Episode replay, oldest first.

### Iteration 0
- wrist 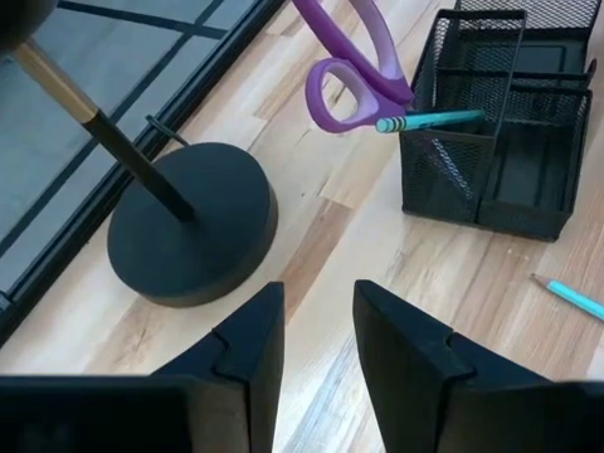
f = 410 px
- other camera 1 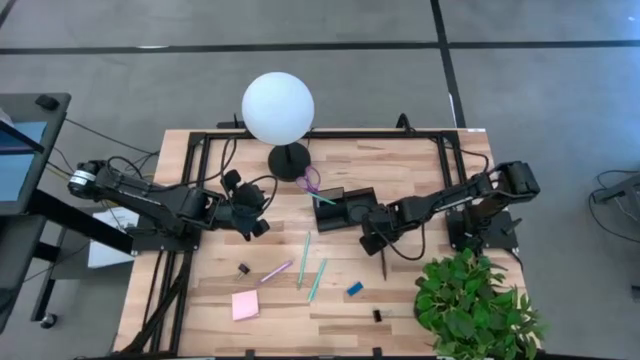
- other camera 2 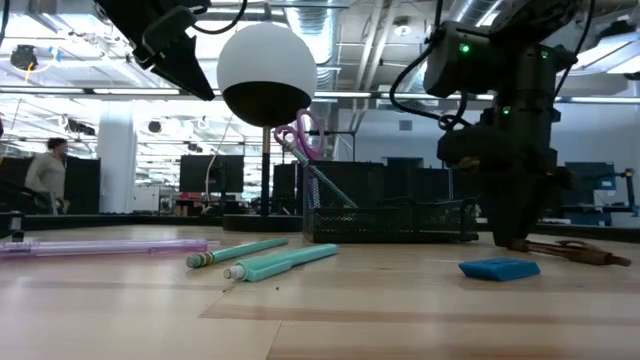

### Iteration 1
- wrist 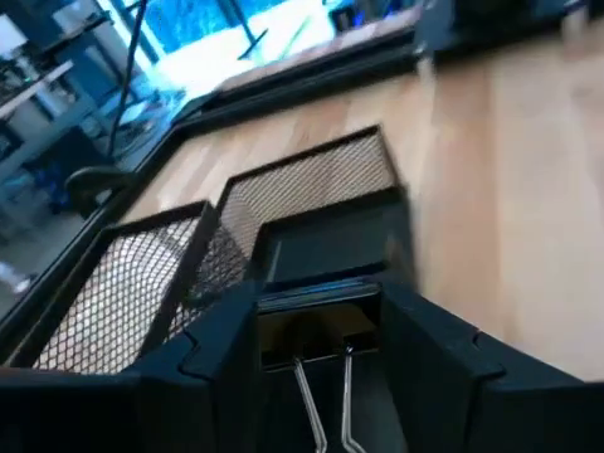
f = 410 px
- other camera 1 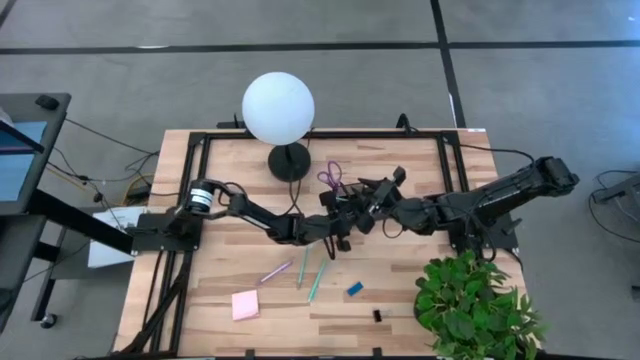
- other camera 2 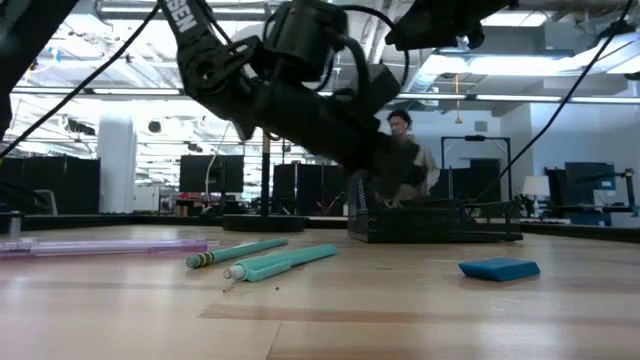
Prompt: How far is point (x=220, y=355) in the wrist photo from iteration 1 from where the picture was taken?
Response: 65 mm

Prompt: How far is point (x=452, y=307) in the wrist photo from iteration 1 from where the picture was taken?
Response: 185 mm

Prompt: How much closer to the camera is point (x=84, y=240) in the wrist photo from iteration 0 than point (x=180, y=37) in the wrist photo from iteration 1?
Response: 2608 mm

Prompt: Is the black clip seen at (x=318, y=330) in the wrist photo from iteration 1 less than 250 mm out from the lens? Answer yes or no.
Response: Yes

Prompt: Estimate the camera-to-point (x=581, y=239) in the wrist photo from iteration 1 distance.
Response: 182 mm

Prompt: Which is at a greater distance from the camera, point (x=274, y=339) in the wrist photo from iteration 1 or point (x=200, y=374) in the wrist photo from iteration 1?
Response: Point (x=274, y=339) in the wrist photo from iteration 1

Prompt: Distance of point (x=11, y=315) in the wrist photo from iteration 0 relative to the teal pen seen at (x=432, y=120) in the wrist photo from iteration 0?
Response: 384 mm

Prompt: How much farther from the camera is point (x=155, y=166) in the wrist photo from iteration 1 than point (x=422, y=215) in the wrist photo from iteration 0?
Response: 164 mm

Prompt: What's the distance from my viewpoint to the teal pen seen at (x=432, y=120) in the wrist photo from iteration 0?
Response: 235 mm

